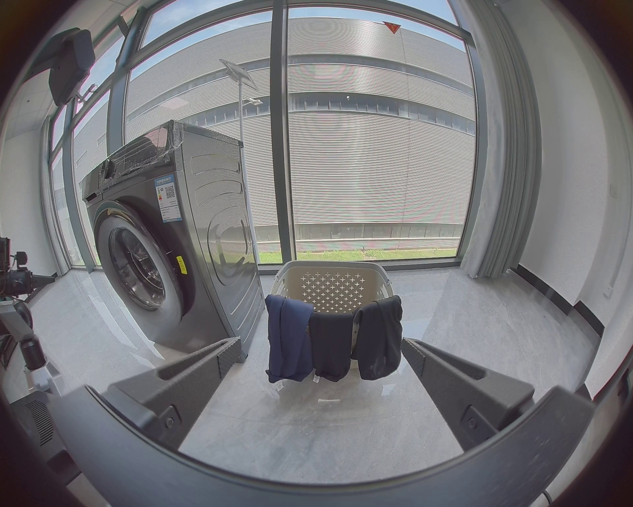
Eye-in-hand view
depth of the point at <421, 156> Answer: It's roughly 96.1 cm from the lens.
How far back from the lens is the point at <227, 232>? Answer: The point at <227, 232> sits about 53.1 cm away.
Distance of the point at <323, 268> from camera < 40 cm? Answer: No
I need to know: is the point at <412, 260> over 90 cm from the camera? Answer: Yes
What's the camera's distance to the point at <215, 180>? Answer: Roughly 44.4 cm from the viewpoint.
